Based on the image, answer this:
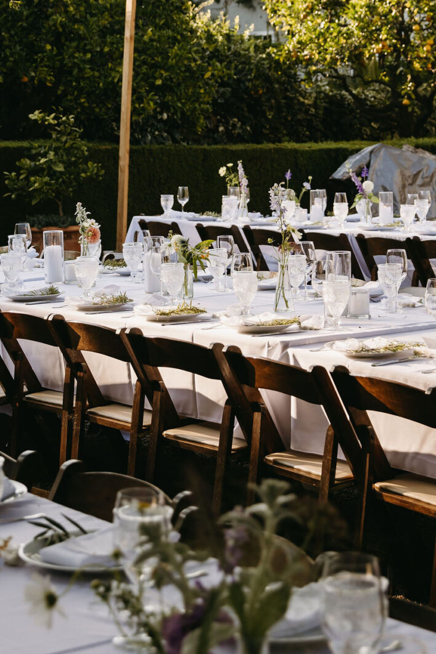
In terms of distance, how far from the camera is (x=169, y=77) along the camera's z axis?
15.6 m

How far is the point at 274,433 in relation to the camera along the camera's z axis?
567 centimetres

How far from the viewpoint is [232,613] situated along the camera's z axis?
5.77 ft

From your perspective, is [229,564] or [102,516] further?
[102,516]

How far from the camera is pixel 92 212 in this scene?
47.2 ft

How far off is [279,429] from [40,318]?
1149 mm

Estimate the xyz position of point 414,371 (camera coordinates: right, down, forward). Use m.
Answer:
(0.70, 0.15, 5.07)

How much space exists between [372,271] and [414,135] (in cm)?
890

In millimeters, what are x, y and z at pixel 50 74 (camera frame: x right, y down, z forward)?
(-1856, -2800, 15317)

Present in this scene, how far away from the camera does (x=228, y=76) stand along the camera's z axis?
17962mm

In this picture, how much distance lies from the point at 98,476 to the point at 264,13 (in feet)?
61.3

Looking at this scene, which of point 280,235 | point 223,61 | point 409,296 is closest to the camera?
point 409,296

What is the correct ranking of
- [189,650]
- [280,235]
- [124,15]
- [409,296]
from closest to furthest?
1. [189,650]
2. [409,296]
3. [280,235]
4. [124,15]

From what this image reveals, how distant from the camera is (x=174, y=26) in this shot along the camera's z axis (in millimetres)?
15626

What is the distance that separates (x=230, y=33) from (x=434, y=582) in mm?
14811

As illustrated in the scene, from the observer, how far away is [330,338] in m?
5.75

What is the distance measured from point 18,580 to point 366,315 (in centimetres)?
357

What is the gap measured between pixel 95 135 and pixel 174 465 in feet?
31.6

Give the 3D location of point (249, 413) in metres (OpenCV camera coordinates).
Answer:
(0.12, 0.34, 5.55)

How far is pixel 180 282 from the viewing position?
264 inches

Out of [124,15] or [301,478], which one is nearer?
[301,478]

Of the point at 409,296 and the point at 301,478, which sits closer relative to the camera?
the point at 301,478

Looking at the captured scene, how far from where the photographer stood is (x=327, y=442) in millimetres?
5118
